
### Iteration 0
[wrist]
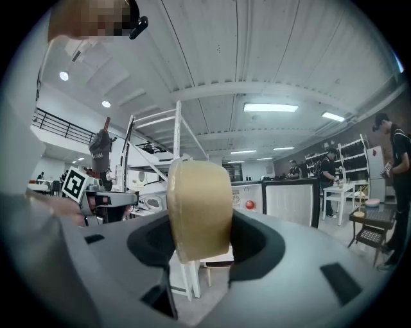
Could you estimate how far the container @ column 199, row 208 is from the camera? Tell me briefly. Estimated at 7 cm.
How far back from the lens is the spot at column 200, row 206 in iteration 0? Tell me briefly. 7 cm from the camera.
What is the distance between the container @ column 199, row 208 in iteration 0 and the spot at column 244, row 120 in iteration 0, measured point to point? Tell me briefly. Roughly 302 cm in a straight line.

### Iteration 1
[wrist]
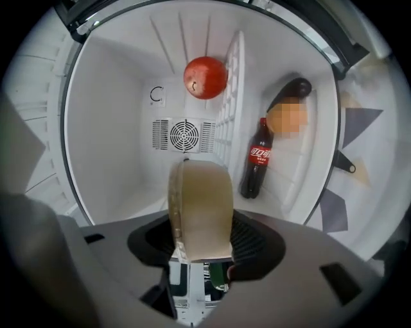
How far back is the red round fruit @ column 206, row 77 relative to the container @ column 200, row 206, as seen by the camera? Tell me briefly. I'd say 6 cm.
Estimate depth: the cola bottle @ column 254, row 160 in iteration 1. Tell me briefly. That's 24 cm.
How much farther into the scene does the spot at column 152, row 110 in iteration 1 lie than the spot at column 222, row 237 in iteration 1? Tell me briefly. 17 cm, approximately.
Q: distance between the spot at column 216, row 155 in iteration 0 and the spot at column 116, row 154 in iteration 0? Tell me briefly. Straight line: 548 cm.
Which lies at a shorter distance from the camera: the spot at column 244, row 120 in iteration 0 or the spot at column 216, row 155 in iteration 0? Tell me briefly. Looks like the spot at column 244, row 120 in iteration 0.
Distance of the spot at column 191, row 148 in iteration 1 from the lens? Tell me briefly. Roughly 27 cm.
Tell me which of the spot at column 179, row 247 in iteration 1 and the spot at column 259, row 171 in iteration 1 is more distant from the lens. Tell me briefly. Probably the spot at column 259, row 171 in iteration 1.
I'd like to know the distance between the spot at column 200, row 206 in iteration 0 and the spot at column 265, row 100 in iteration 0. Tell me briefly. Just about 257 cm.
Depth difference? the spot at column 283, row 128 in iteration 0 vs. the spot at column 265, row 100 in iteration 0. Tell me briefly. by 114 cm
